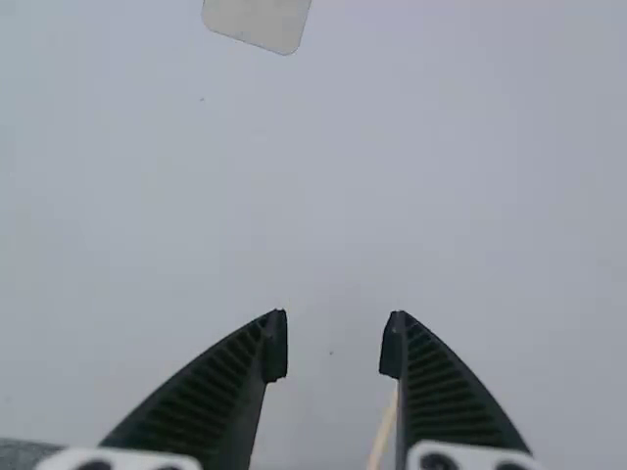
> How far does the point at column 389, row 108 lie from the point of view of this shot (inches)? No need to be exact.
Approximately 12 inches.
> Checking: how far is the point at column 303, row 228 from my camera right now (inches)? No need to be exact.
Somewhere near 13 inches.
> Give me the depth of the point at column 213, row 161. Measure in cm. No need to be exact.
Approximately 30 centimetres.
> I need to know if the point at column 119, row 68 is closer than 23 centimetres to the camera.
no
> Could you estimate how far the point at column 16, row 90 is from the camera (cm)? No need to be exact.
It's roughly 30 centimetres from the lens.
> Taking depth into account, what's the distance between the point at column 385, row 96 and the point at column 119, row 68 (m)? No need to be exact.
About 0.18 metres, straight-line.
